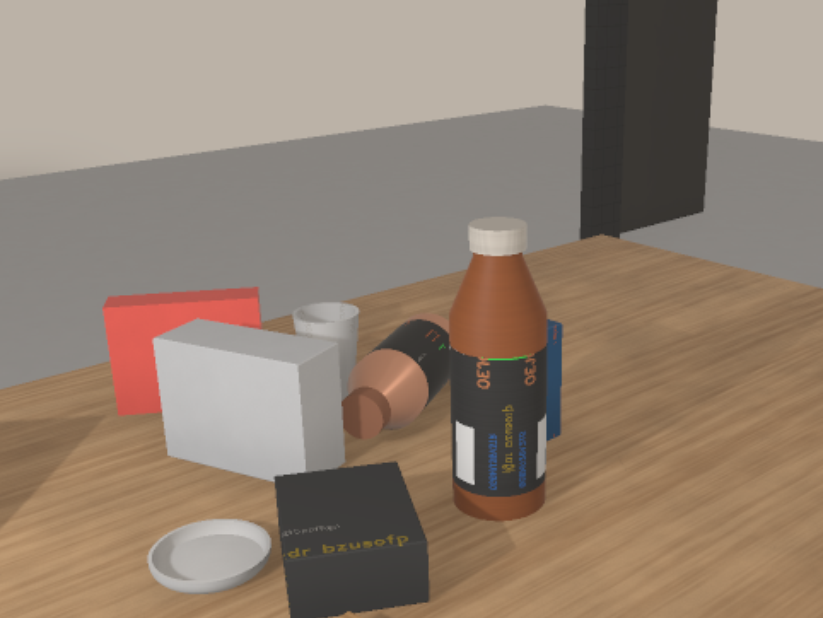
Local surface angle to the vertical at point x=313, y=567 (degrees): 1
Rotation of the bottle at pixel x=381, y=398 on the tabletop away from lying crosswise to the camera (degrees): 69
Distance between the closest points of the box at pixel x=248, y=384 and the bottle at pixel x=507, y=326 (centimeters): 7.8
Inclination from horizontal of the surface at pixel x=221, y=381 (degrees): 90
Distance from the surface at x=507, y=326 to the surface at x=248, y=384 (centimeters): 16.6
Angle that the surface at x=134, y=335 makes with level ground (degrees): 90
